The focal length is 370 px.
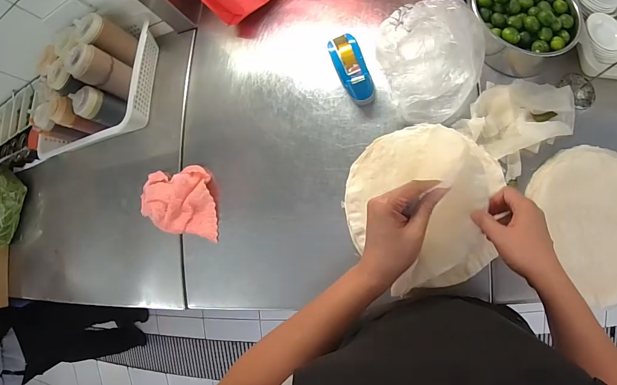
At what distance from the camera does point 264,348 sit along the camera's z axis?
14.93 inches

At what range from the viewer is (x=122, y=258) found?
73.9 centimetres

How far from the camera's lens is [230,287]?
2.084 feet

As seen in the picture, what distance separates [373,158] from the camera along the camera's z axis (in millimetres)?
578

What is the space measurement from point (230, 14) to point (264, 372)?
0.632m

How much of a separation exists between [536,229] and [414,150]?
9.68 inches

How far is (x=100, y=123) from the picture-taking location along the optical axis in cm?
65.5

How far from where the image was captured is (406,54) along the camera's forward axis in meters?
0.545

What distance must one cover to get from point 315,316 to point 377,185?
26.5 cm

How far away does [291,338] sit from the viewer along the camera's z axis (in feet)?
1.225

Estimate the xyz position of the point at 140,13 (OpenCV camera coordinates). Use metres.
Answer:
(-0.389, -0.401, 0.692)

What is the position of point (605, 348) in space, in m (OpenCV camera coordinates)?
(0.304, 0.157, 0.266)

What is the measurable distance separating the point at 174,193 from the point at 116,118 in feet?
0.643

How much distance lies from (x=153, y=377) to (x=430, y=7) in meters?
2.088

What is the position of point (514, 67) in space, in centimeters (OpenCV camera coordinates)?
(32.9, -22.4, 53.0)

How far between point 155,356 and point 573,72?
2.118 m

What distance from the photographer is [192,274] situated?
0.673 meters

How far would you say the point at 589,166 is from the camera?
1.510ft
